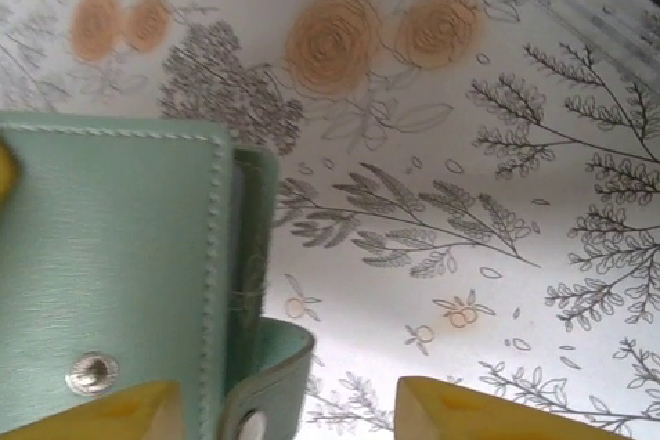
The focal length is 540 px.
Input: Tell me which way, left or right, the TCP should go for the card holder at (98, 267).
Output: Left
Input: Give the along-axis distance from the fingertip plane to the card holder at (98, 267). [cm]
Output: Around 2.2 centimetres
